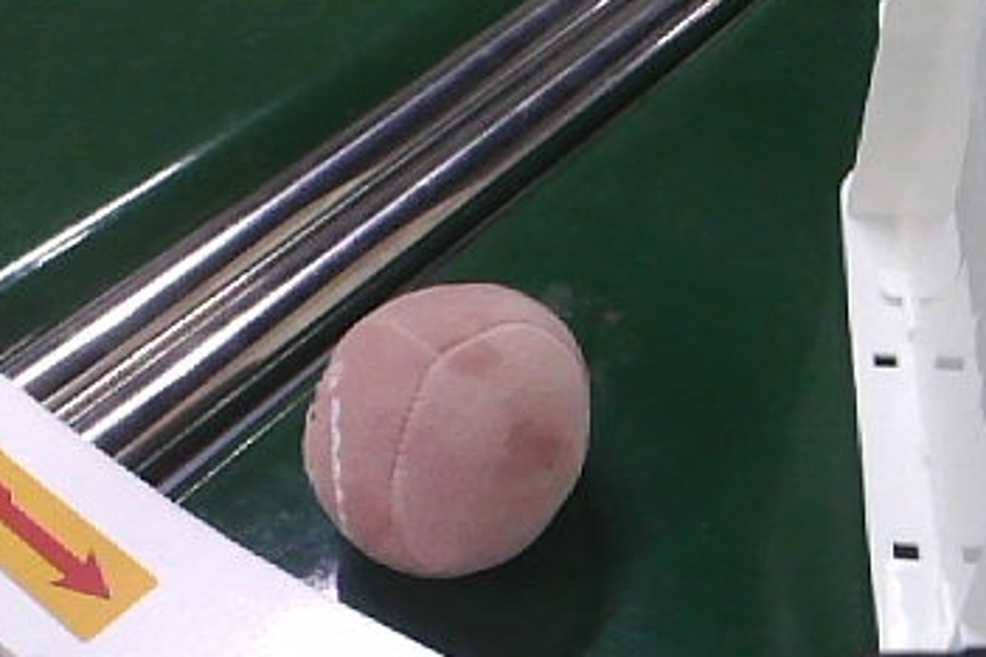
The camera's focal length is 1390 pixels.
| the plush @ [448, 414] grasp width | 7.9 cm |
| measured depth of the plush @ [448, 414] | 36.5 cm |
